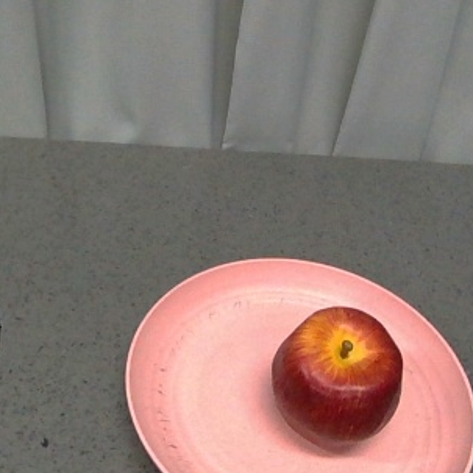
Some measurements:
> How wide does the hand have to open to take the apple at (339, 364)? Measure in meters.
About 0.082 m.
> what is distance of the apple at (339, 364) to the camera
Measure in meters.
About 0.362 m.
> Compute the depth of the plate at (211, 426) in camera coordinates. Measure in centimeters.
About 40.0 cm.
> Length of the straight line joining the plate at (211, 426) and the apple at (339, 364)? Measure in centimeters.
About 9.7 cm.
